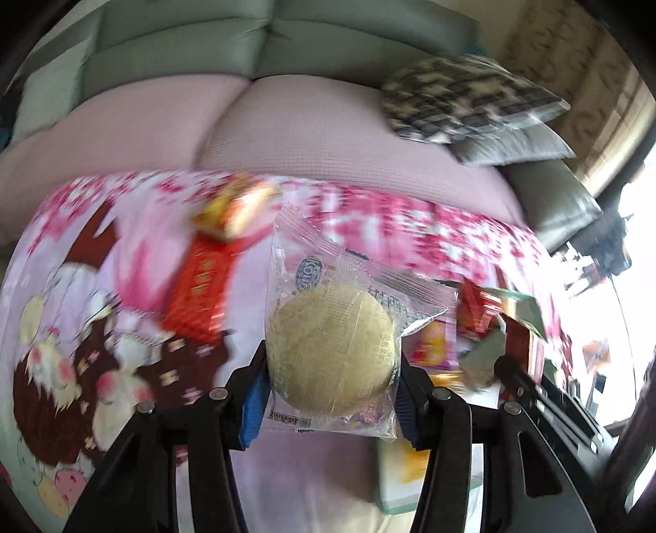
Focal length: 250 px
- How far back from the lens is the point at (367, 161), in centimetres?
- Depth: 38.8 centimetres.
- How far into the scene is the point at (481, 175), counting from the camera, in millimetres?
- Approximately 470 millimetres.
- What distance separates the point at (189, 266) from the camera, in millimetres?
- It's about 227 millimetres away.
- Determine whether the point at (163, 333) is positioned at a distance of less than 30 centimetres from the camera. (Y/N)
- Y
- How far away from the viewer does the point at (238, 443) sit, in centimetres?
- It's 6.3 centimetres away.
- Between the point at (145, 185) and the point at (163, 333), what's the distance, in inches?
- About 8.7 inches apart.
